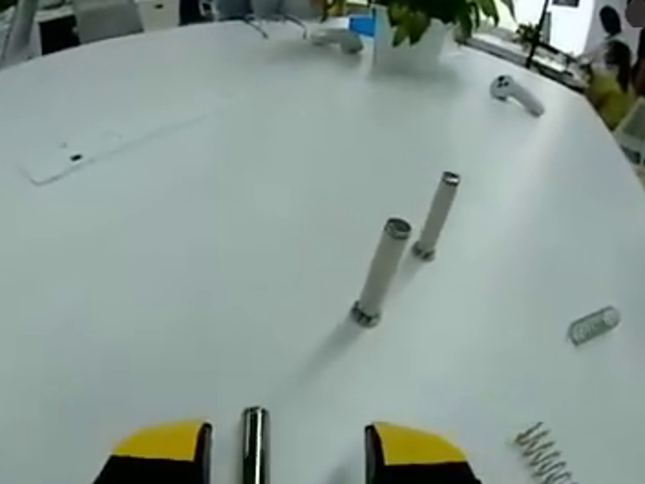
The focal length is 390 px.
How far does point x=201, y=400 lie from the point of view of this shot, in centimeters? 14.8 centimeters.
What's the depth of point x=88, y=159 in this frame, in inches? Somewhere near 11.4 inches.
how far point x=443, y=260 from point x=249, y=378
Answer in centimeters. Approximately 15.2 centimeters.
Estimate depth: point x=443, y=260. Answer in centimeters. Point x=443, y=260 sits about 25.1 centimeters away.
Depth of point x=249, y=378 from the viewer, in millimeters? Estimated at 161 millimeters.
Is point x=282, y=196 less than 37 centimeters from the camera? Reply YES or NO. YES
